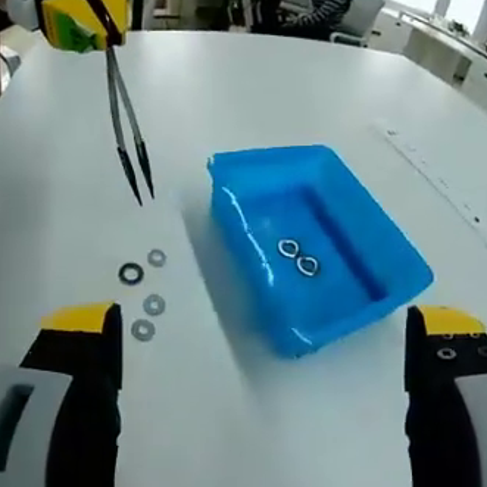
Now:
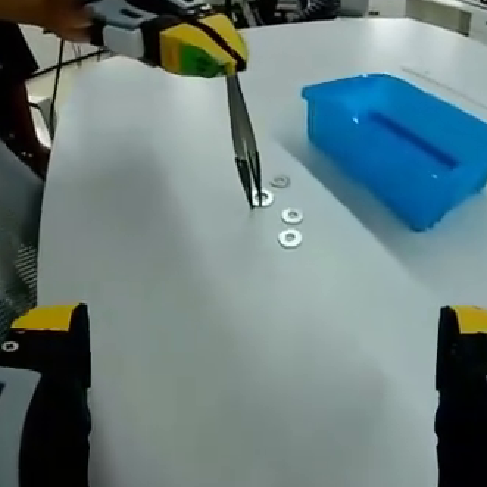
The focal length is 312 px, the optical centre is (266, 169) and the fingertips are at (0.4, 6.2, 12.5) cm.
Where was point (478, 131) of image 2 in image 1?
[407, 257]
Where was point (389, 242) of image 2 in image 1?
[248, 364]
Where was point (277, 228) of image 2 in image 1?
[134, 314]
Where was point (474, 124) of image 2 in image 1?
[405, 247]
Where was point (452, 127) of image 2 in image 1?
[380, 238]
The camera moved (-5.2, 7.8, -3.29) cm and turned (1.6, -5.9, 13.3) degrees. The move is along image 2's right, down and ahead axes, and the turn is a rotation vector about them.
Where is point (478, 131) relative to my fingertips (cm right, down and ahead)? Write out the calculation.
In image 1: (407, 257)
Lens distortion: too large to triangulate
Estimated depth ≈ 23.4 cm
Right of the camera ≈ 19.3 cm
Down from the camera ≈ -3.5 cm
From the fingertips = (right, down, depth) − fingertips = (19.3, -3.5, 23.4) − (0.4, 6.2, 12.5) = (18.9, -9.7, 10.9) cm
Is that point where the fingertips would close? no
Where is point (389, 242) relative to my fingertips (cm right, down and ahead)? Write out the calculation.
In image 1: (248, 364)
Lens distortion: too large to triangulate
Estimated depth ≈ 20.2 cm
Right of the camera ≈ 8.6 cm
Down from the camera ≈ 5.1 cm
From the fingertips = (right, down, depth) − fingertips = (8.6, 5.1, 20.2) − (0.4, 6.2, 12.5) = (8.2, -1.1, 7.7) cm
Is that point where the fingertips would close? no
